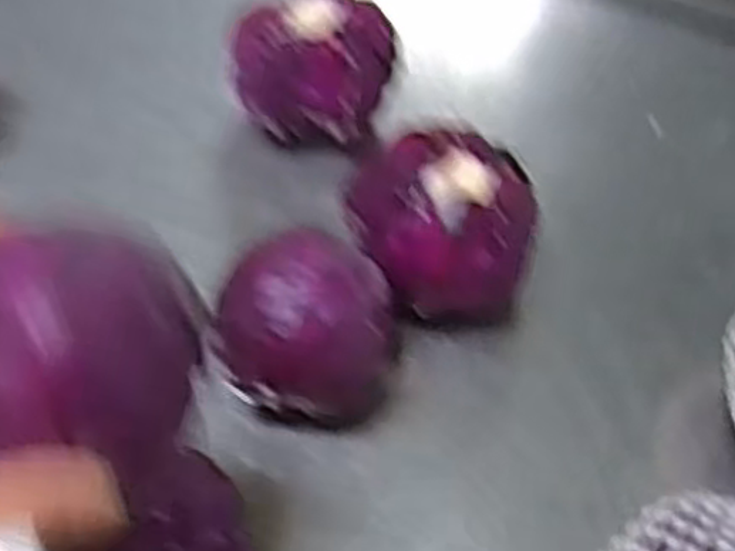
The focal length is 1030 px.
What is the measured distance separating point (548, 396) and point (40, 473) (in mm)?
345

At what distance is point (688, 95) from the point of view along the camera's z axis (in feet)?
2.453

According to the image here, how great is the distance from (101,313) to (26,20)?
478mm

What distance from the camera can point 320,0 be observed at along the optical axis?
2.091 feet

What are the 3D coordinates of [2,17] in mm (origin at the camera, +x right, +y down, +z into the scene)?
(-265, -187, 739)

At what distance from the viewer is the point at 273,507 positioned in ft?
1.851

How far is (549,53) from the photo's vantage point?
29.80 inches

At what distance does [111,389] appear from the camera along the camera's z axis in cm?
34.2

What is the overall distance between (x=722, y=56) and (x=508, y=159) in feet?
0.874

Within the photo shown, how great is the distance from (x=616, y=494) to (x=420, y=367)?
0.434 feet

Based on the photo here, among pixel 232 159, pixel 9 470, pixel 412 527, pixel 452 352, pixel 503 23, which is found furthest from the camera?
pixel 503 23

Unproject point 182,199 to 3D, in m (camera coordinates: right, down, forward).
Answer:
(-0.120, -0.050, 0.667)

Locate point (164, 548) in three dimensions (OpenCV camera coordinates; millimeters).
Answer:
(-86, 116, 445)

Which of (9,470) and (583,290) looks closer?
(9,470)

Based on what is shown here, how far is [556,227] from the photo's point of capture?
0.681 m

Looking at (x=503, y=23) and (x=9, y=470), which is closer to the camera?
(x=9, y=470)

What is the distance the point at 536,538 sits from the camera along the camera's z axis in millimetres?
563

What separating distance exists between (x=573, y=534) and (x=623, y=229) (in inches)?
8.64

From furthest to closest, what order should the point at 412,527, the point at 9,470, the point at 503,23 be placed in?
1. the point at 503,23
2. the point at 412,527
3. the point at 9,470

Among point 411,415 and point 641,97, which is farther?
point 641,97

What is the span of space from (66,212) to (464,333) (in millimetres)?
261

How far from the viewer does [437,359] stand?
0.613 m

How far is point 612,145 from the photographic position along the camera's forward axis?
0.724 metres
